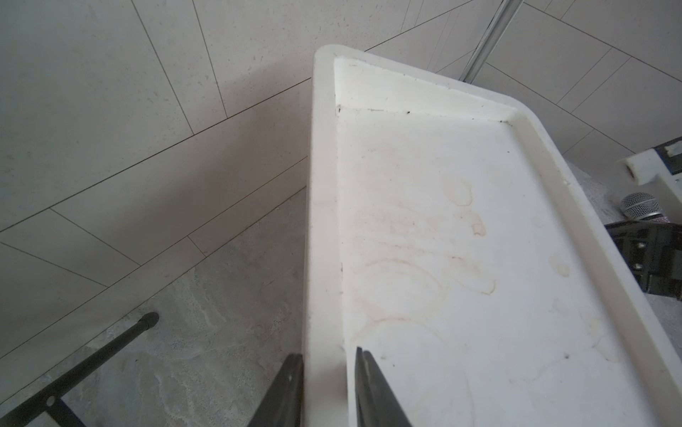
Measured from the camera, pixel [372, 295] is 0.12 metres away.
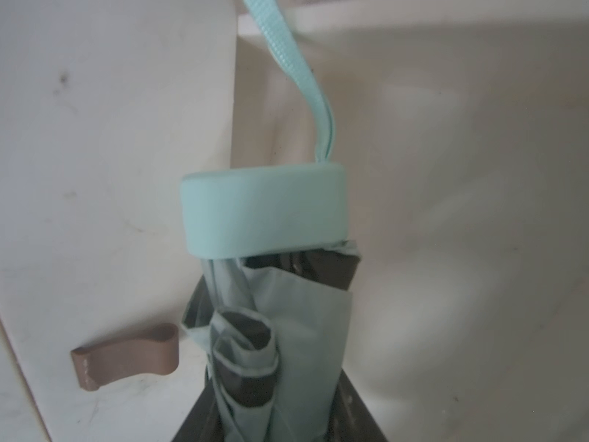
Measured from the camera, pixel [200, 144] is 0.09 metres away.
